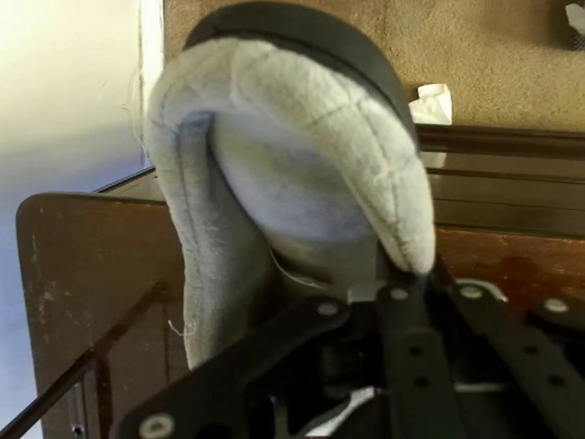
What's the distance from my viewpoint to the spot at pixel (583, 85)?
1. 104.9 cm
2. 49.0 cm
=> 1
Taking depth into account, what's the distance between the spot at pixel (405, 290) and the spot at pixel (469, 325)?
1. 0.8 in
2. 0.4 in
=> 1
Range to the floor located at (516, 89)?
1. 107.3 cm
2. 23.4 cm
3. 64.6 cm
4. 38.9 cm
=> 1
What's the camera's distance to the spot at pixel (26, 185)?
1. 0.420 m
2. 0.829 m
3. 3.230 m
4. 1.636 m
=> 2
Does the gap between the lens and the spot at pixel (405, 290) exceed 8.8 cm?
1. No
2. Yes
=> 2
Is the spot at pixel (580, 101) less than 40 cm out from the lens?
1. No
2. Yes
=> 1
